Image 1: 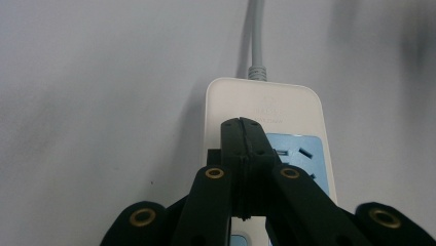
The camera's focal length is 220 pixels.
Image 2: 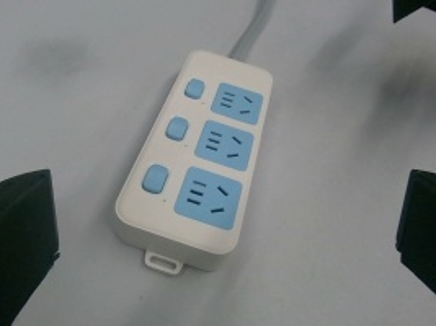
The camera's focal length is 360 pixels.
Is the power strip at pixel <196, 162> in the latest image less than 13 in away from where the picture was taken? yes
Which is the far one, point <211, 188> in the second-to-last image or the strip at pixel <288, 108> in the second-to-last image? the strip at pixel <288, 108> in the second-to-last image
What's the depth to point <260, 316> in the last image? 8.0 in
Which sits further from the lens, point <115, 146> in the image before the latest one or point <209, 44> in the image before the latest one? point <209, 44> in the image before the latest one
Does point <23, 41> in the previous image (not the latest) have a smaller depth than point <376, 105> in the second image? yes
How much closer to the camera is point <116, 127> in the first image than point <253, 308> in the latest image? 2.6 in
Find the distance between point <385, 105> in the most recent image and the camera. 13.4 in
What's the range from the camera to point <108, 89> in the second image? 11.1 in
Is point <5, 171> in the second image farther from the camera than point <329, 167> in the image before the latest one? yes
